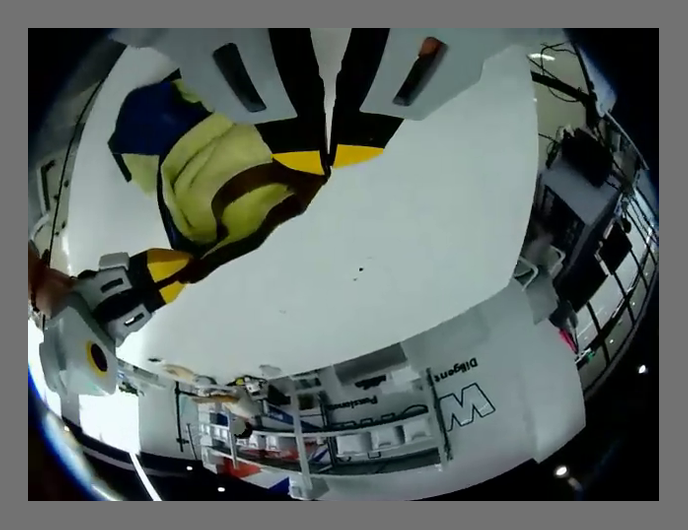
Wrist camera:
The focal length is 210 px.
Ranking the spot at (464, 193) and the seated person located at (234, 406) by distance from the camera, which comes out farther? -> Comparing the spot at (464, 193) with the seated person located at (234, 406), the object at greater depth is the seated person located at (234, 406).
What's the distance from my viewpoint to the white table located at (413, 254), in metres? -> Along the camera's viewing axis, the white table located at (413, 254) is 0.413 m out.
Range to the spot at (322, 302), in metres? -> Measured from the camera, the spot at (322, 302) is 0.491 m away.
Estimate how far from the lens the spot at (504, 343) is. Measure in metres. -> In camera coordinates, the spot at (504, 343) has a depth of 1.648 m.
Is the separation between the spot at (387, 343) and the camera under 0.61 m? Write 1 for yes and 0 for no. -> 0
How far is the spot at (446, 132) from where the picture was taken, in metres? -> Along the camera's viewing axis, the spot at (446, 132) is 0.223 m out.
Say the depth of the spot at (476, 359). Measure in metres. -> The spot at (476, 359) is at a depth of 1.804 m.
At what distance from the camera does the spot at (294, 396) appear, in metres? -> Seen from the camera, the spot at (294, 396) lies at a depth of 2.076 m.
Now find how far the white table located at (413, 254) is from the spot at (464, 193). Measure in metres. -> The vector from the spot at (464, 193) to the white table located at (413, 254) has a length of 0.165 m.
